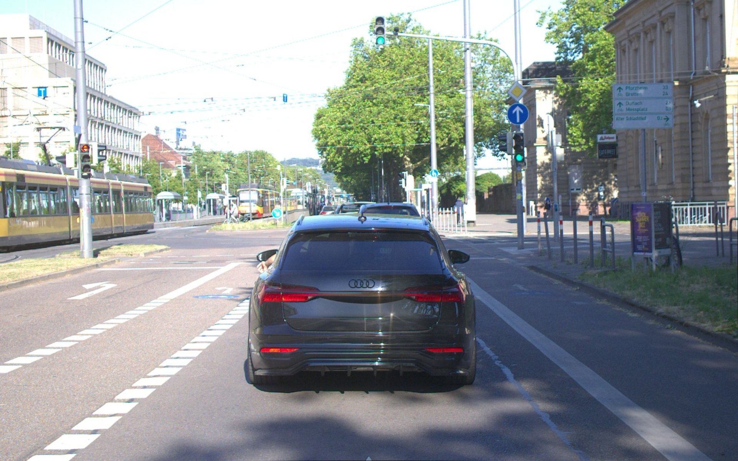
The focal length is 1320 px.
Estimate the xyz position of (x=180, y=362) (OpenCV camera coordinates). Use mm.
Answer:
(-1770, 1287, 12511)

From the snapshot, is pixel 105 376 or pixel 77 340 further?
pixel 77 340

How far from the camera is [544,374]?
11649mm

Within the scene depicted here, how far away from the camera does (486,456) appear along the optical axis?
795cm

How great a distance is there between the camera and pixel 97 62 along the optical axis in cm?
3625

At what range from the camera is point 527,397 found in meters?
10.4

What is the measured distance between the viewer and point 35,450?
810 centimetres

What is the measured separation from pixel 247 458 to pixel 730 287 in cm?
1294

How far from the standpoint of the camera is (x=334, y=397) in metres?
10.3

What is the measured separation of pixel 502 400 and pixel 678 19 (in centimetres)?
4921

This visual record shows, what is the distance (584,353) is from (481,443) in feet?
15.7

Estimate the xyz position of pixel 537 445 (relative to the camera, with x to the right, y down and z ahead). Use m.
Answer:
(1.08, 1.38, 8.31)

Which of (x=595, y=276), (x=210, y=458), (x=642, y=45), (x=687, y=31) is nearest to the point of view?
(x=210, y=458)

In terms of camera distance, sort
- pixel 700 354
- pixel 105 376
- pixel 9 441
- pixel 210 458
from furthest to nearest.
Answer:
pixel 700 354 > pixel 105 376 > pixel 9 441 > pixel 210 458

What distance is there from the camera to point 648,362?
486 inches

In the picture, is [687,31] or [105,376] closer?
[105,376]

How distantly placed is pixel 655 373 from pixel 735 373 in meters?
0.69

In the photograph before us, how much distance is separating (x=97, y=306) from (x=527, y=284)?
7.88 meters

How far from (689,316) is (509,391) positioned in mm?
5674

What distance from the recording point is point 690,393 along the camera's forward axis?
10461 mm

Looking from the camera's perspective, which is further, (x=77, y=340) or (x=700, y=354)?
(x=77, y=340)

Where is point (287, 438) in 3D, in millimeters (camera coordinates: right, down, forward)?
(-510, 1358, 8480)

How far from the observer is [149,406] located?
987 centimetres
